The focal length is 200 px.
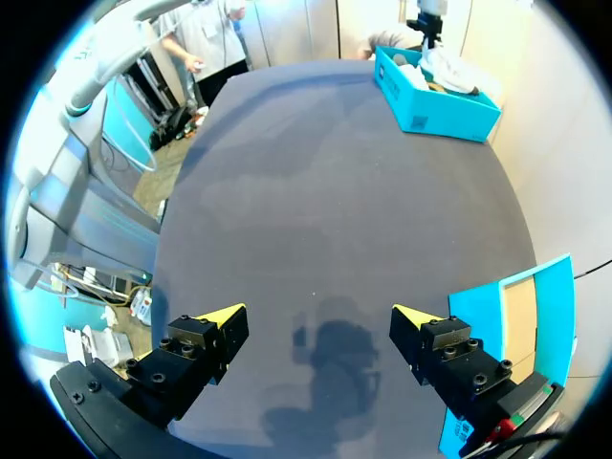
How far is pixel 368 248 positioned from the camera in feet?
1.14

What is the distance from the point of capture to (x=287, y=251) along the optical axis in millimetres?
359

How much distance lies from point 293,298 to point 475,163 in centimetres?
56.7

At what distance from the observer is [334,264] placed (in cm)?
34.4

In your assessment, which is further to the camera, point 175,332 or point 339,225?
point 339,225

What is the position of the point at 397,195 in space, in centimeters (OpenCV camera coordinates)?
(15.7, -8.0, 38.1)

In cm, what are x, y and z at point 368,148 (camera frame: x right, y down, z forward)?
(11.5, -20.3, 43.2)

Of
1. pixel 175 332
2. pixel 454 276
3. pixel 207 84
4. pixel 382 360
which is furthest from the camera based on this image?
pixel 207 84

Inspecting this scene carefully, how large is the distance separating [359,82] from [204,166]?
58.8cm

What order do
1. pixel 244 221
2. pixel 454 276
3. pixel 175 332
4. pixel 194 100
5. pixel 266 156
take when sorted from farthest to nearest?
pixel 194 100 > pixel 266 156 > pixel 244 221 > pixel 454 276 > pixel 175 332

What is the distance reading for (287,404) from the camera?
25.7 centimetres

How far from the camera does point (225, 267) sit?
1.177 feet

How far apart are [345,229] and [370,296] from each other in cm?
12.9

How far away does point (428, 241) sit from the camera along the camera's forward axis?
1.123 feet

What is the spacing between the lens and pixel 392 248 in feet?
1.13

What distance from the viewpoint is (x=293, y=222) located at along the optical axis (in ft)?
1.25

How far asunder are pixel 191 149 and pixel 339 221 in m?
0.52

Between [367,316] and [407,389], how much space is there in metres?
0.16

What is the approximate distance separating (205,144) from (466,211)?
727 mm

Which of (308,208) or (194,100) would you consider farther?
(194,100)

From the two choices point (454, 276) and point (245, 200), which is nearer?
point (454, 276)

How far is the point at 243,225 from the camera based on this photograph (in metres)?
0.39

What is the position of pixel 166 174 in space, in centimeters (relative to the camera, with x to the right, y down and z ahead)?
(-155.5, -62.0, 155.1)
